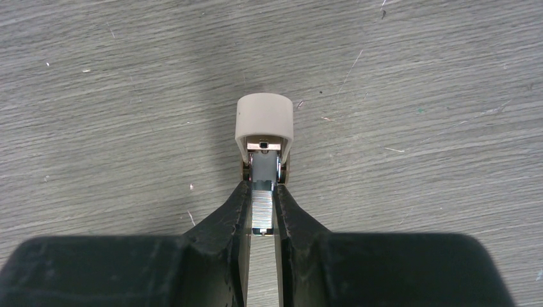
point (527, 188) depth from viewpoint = 180 millimeters
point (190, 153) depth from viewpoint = 172 millimeters
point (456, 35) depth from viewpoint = 154 millimeters
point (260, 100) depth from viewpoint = 98 millimeters
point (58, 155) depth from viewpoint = 173 millimeters
